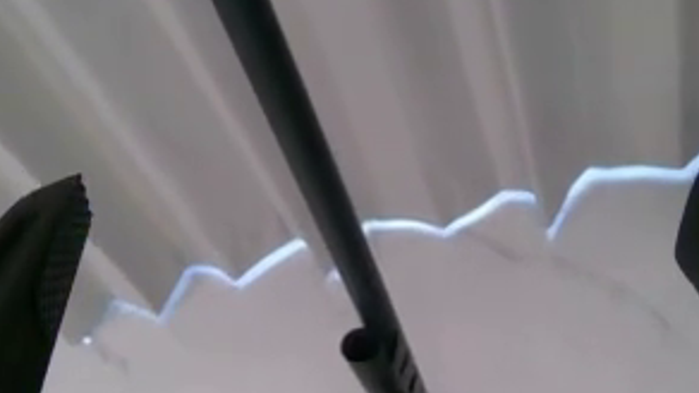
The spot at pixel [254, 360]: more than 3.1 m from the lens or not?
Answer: no
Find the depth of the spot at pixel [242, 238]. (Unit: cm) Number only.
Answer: 139.5
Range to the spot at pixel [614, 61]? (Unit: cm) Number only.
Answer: 114.8
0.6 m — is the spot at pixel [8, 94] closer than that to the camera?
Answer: no
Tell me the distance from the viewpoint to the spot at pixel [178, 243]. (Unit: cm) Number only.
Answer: 140.3
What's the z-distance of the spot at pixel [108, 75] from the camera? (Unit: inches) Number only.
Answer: 42.5
